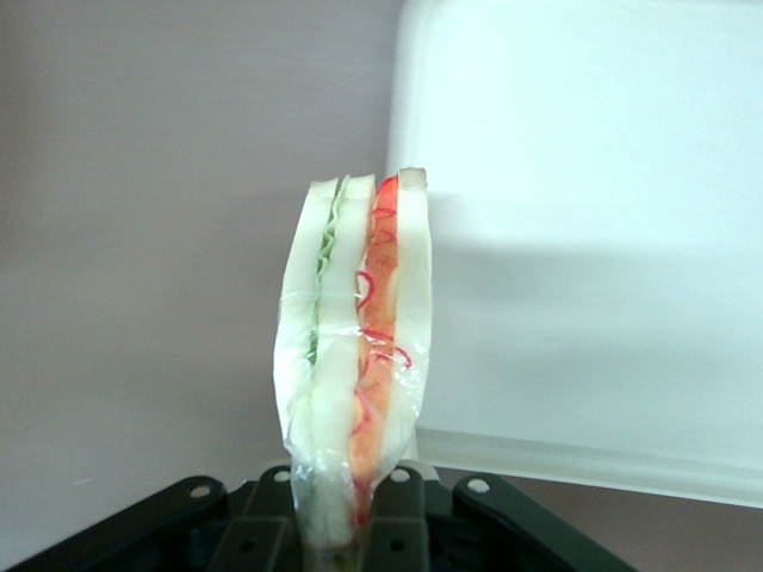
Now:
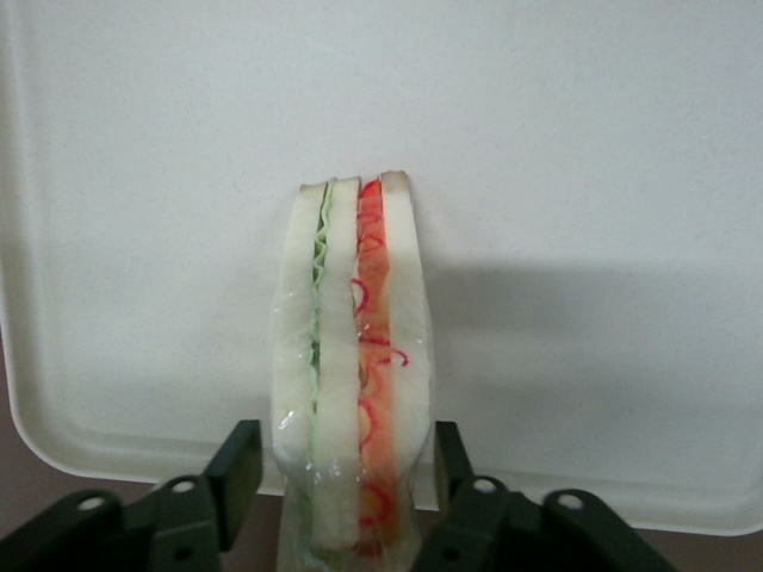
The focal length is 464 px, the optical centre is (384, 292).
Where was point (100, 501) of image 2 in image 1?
on the gripper
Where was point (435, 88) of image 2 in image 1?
out of view
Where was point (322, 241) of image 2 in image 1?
moved
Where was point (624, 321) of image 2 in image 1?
out of view
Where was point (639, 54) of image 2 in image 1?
out of view
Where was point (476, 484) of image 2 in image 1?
on the gripper
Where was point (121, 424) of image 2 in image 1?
[451, 419]
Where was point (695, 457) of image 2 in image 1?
out of view
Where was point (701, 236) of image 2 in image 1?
out of view
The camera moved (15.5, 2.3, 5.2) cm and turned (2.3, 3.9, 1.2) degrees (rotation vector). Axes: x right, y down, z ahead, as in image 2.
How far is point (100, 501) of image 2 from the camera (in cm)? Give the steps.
In image 1: it moves with the camera, so can't triangulate
Estimated depth ~ 10.6 cm
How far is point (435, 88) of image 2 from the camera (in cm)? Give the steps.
In image 1: out of view, so can't triangulate
Estimated depth ~ 18.8 cm
